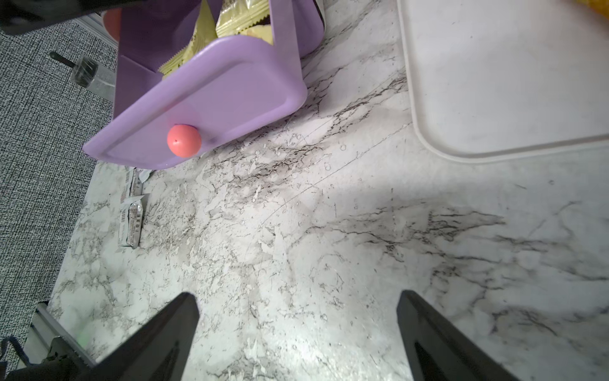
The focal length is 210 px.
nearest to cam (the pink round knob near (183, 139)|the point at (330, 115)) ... the pink round knob near (183, 139)
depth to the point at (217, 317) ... 0.227 metres
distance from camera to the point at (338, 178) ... 0.198 metres
